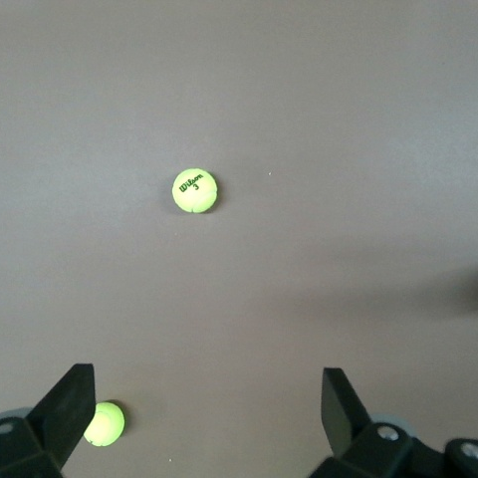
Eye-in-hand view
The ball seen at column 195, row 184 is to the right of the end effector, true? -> No
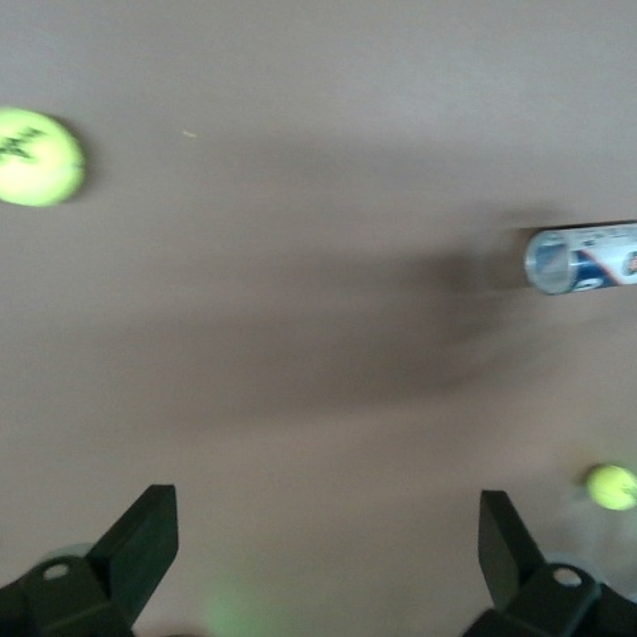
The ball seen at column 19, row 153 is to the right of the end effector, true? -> No
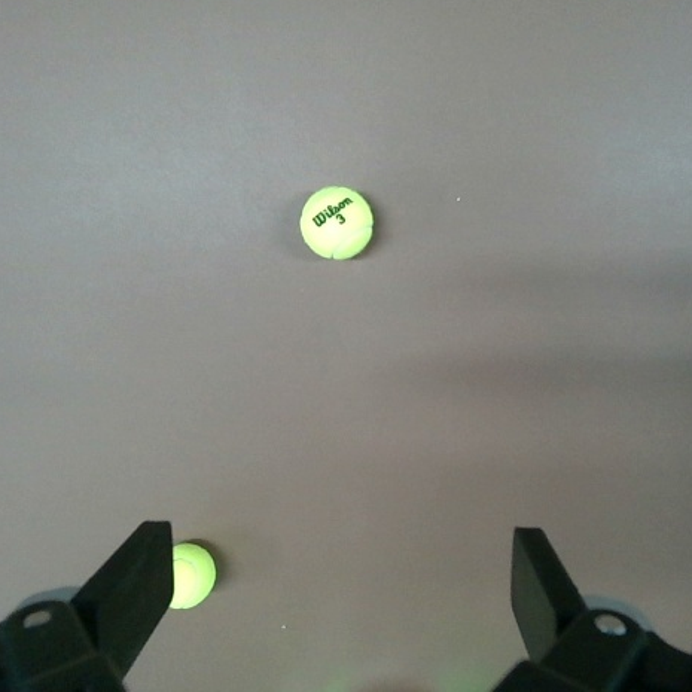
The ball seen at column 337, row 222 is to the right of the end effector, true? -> No
